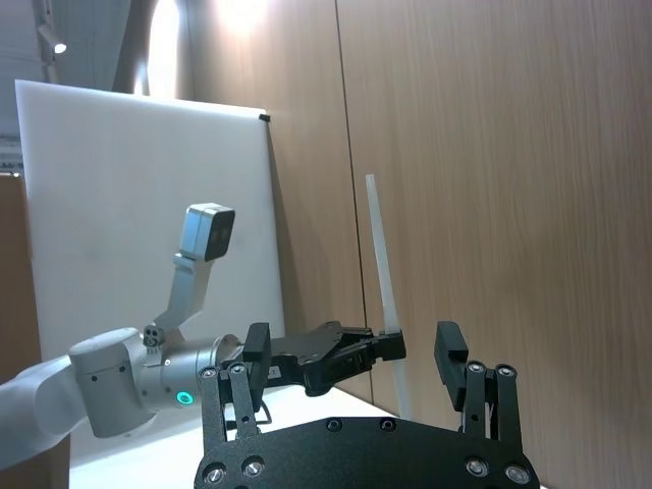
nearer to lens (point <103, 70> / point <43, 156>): point <43, 156>
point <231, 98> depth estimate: 1269 mm
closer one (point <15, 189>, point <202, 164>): point <15, 189>
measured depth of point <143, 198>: 918 mm
